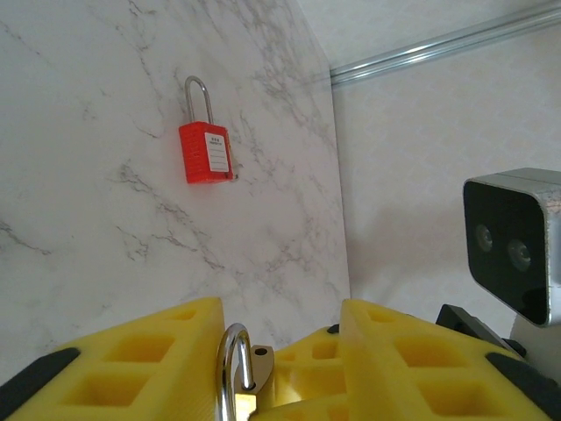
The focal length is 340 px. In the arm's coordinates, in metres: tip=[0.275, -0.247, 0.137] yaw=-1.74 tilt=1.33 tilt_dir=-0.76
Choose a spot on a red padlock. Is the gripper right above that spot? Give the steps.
Red padlock: at (205, 142)
Where the gripper would land: (6, 327)
Gap right in the image ≈ 0.083 m
Gap up in the image ≈ 0.142 m
Image right, in the arm's axes = (cos(yaw), sin(yaw)) = (cos(-1.74), sin(-1.74)) = (-0.168, -0.986)
Image up, in the arm's axes = (-sin(yaw), cos(yaw)) = (0.986, -0.168)
Move = gap right * image right + gap up * image up = 0.083 * (-0.168, -0.986) + 0.142 * (0.986, -0.168) = (0.126, -0.106) m
Target = tip + move = (0.275, -0.247) + (0.126, -0.106) = (0.401, -0.353) m
Distance to move = sqrt(0.126^2 + (-0.106)^2) = 0.165 m
Lined up (within 0.02 m)? 0.165 >= 0.02, so no
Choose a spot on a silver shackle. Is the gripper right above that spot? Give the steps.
Silver shackle: at (189, 79)
Where the gripper would land: (6, 327)
Gap right in the image ≈ 0.067 m
Gap up in the image ≈ 0.195 m
Image right, in the arm's axes = (cos(yaw), sin(yaw)) = (cos(-1.74), sin(-1.74)) = (-0.168, -0.986)
Image up, in the arm's axes = (-sin(yaw), cos(yaw)) = (0.986, -0.168)
Move = gap right * image right + gap up * image up = 0.067 * (-0.168, -0.986) + 0.195 * (0.986, -0.168) = (0.181, -0.099) m
Target = tip + move = (0.275, -0.247) + (0.181, -0.099) = (0.456, -0.346) m
Distance to move = sqrt(0.181^2 + (-0.099)^2) = 0.206 m
Lined up (within 0.02 m)? 0.206 >= 0.02, so no
